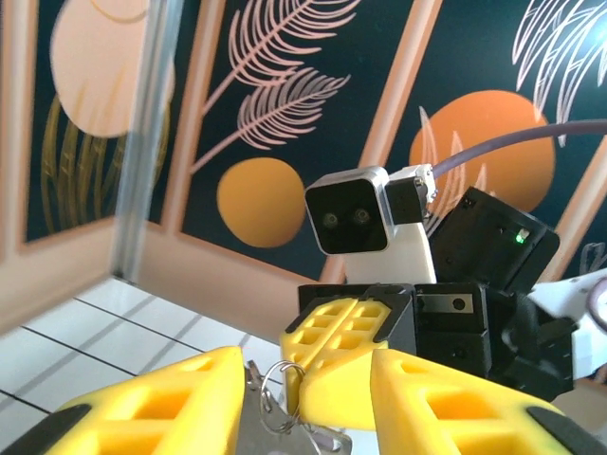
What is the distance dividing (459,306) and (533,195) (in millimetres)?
547

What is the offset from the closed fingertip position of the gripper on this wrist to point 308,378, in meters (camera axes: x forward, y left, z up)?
(0.041, -0.001, -0.019)

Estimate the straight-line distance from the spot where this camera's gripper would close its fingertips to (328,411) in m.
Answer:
0.05

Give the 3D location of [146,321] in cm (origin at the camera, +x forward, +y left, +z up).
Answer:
(64.9, 27.0, -16.0)

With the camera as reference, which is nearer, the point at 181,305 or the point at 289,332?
the point at 289,332

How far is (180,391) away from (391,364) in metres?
0.04

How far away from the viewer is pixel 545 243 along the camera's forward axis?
0.802 ft

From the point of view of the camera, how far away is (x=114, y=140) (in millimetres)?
671

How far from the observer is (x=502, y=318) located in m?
0.25

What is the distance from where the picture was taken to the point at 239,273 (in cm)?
77.2

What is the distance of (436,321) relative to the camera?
193 millimetres

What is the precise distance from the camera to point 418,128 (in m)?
0.64

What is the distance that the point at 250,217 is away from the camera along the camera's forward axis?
0.74 m

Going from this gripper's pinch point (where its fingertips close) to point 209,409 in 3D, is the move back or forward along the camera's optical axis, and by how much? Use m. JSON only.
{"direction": "back", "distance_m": 0.029}

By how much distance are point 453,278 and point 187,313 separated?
570 millimetres

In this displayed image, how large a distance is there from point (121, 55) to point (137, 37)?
0.05 meters

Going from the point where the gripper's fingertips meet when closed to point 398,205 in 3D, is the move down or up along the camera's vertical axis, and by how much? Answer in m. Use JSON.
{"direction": "up", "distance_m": 0.047}

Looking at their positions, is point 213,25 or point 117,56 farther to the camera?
point 213,25

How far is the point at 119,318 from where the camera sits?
63.9 cm

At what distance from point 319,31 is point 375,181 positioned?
537 mm

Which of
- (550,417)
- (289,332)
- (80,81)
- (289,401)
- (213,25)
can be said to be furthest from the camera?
(213,25)

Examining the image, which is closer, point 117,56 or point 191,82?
point 117,56

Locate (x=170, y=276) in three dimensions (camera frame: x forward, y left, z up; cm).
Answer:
(80.8, 28.3, -10.1)

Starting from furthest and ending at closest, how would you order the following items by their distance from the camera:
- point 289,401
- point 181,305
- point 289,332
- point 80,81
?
1. point 181,305
2. point 80,81
3. point 289,332
4. point 289,401

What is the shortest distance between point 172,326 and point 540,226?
0.59m

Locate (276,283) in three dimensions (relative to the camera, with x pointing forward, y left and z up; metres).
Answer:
(0.759, 0.051, -0.110)

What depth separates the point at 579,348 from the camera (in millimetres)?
263
